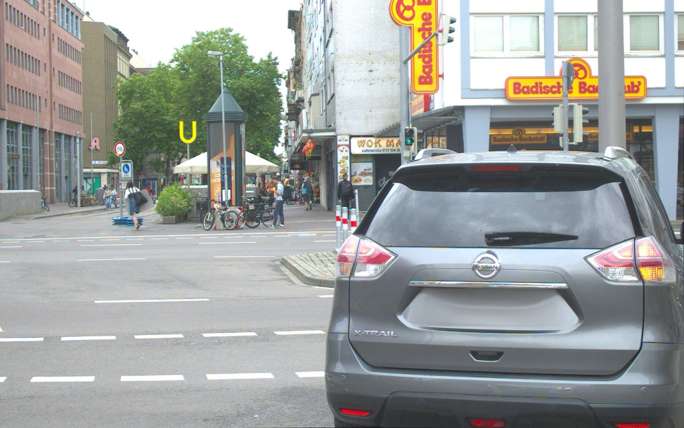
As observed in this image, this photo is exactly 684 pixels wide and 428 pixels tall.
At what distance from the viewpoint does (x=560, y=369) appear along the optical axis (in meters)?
5.29

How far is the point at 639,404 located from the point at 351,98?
47864mm

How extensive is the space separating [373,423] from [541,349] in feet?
2.88

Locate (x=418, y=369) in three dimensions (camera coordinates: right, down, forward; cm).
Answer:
(35, 71, 547)

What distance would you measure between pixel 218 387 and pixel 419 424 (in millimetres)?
3884

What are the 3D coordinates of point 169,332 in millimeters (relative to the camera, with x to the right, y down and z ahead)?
(-1758, 1259, 12578)

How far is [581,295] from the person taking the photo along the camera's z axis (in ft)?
17.3

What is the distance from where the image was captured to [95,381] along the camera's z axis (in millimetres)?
9468

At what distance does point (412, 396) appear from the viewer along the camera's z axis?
543 centimetres

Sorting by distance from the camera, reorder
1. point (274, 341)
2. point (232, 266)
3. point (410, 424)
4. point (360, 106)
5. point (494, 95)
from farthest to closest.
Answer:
1. point (360, 106)
2. point (494, 95)
3. point (232, 266)
4. point (274, 341)
5. point (410, 424)

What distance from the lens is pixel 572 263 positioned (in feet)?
17.4

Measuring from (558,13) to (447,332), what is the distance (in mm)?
34350

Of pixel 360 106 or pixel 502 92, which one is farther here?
pixel 360 106

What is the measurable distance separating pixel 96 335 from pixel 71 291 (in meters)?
5.71

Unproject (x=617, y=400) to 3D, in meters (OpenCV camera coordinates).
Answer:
(1.19, 0.81, 5.24)

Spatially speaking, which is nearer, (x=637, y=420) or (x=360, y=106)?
(x=637, y=420)

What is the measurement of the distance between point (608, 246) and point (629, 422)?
0.75 meters

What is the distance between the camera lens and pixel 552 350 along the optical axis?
210 inches

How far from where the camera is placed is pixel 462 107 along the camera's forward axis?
38.9 meters

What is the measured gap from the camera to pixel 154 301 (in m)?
16.3

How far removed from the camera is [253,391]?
909cm

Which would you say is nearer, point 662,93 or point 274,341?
point 274,341

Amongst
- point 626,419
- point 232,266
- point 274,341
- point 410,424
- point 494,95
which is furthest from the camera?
point 494,95
